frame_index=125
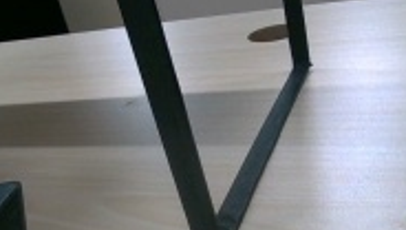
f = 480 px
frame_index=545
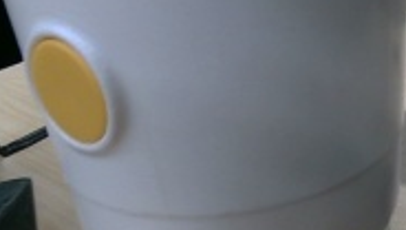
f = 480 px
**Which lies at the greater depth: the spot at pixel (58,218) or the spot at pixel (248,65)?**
spot at pixel (58,218)

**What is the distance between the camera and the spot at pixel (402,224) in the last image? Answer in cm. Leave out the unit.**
22.9

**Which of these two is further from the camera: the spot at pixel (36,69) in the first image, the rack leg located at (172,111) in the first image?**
spot at pixel (36,69) in the first image

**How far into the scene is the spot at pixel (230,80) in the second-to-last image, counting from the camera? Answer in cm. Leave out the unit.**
47.2

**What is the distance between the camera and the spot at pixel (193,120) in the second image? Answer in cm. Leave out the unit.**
6.8

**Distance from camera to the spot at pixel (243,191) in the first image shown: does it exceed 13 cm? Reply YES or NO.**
YES

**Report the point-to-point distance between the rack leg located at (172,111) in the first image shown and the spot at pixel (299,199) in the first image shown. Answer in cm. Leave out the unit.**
10.2

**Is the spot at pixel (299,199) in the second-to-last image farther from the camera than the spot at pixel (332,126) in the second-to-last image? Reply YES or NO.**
NO

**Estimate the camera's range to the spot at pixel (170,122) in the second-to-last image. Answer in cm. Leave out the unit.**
23.8

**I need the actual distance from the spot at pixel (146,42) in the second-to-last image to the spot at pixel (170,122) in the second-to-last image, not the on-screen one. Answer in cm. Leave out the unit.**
4.0

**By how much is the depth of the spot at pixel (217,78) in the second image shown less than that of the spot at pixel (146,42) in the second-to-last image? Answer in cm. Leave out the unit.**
16.0

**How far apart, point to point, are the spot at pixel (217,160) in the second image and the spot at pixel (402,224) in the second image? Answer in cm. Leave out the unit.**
19.0

